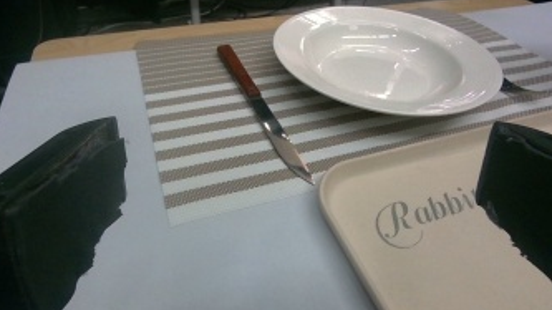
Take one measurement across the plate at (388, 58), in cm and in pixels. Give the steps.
Physical span ≈ 20.8 cm
Opposite edges: (274, 33), (498, 89)
Span in pixels = √((498 - 274)² + (89 - 33)²) = 231 px
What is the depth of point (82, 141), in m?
0.08
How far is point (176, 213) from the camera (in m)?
0.23
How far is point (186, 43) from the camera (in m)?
0.42
